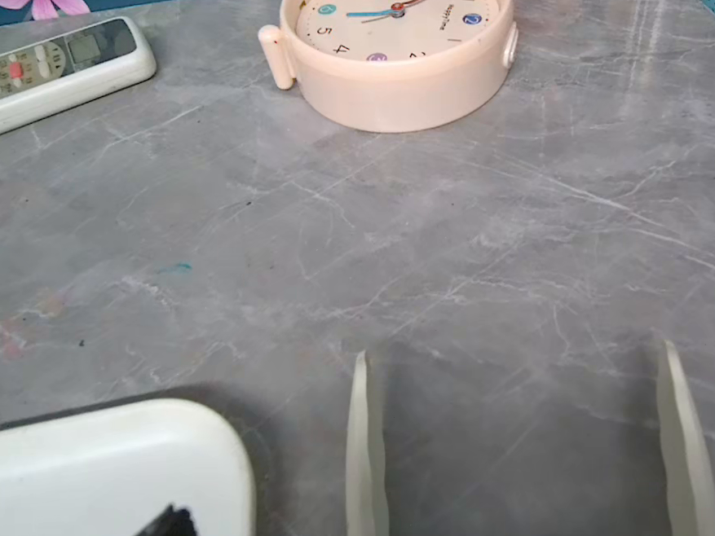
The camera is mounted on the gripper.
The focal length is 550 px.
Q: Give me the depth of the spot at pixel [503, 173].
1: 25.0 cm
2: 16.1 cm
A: 1
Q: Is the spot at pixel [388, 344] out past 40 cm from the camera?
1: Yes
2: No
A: 2
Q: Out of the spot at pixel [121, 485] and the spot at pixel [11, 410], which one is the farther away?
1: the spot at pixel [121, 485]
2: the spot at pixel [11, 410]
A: 2
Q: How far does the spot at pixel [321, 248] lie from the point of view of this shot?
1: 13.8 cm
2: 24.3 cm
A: 2
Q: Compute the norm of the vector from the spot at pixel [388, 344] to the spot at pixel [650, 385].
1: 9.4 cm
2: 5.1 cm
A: 1
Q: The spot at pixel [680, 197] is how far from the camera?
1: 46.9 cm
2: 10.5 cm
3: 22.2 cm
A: 3
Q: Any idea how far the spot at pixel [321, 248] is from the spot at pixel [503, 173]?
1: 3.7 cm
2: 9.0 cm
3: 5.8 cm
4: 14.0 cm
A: 2
